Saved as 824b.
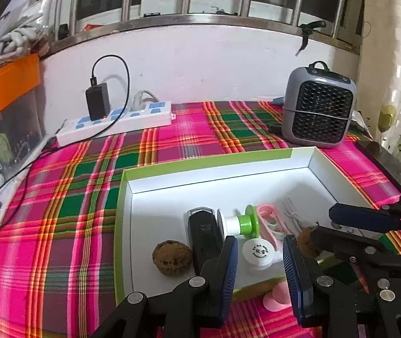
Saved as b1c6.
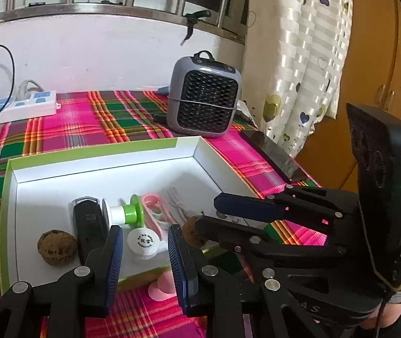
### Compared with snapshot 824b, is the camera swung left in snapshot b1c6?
no

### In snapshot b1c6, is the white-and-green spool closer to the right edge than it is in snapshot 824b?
no

